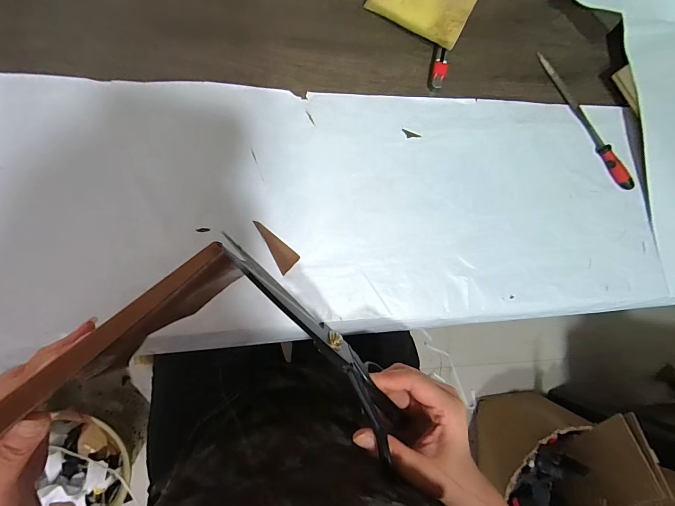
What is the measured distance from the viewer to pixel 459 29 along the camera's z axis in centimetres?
37.4

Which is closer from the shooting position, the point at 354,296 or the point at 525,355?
the point at 354,296

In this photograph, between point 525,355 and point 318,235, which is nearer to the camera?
point 318,235

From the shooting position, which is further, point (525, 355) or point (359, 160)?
point (525, 355)

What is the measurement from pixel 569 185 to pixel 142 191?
0.471 metres

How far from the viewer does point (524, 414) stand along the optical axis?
1073 millimetres

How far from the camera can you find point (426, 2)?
369mm

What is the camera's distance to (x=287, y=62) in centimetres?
36.8

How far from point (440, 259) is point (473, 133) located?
15.1 cm

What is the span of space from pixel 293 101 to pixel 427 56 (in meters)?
0.163

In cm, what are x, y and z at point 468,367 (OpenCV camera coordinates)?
(42.4, 37.2, 112.8)

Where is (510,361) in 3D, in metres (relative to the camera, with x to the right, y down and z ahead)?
(0.568, 0.358, 1.149)

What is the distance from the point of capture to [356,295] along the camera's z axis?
1.202ft

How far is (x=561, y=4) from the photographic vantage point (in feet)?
1.395

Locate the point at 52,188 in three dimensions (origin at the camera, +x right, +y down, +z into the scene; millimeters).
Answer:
(-266, -60, 323)

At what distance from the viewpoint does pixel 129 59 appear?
341mm

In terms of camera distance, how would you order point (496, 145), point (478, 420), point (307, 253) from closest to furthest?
point (307, 253), point (496, 145), point (478, 420)

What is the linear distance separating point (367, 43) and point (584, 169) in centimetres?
29.5

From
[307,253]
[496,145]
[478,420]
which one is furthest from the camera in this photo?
[478,420]

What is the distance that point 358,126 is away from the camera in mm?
373

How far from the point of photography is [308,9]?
1.220 ft

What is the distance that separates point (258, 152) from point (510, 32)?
0.336 meters

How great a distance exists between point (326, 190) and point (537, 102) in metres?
0.280
